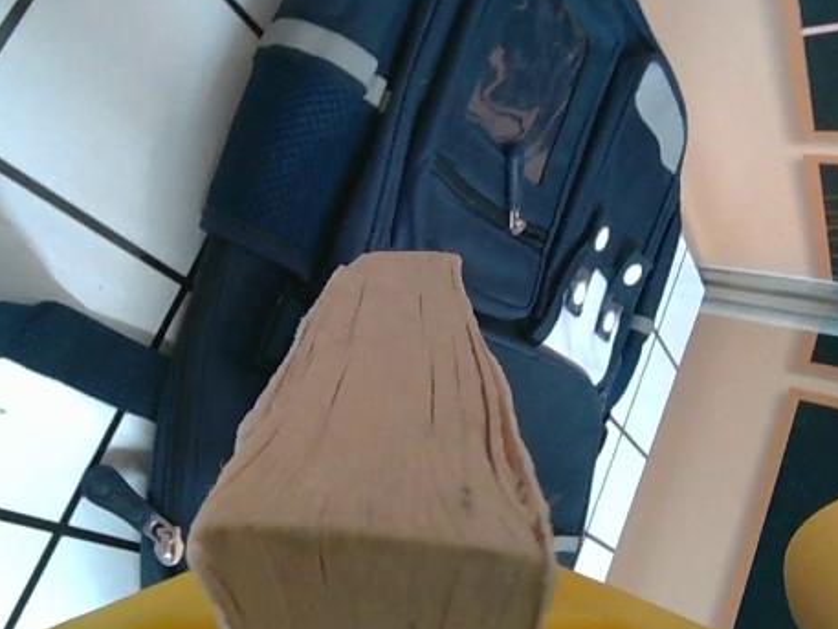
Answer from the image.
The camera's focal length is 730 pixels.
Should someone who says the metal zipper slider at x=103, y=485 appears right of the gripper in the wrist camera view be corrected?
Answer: yes
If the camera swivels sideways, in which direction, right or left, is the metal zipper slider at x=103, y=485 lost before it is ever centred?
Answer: right
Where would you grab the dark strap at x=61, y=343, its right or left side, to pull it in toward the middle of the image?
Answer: right
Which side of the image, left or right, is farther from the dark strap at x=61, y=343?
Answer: right
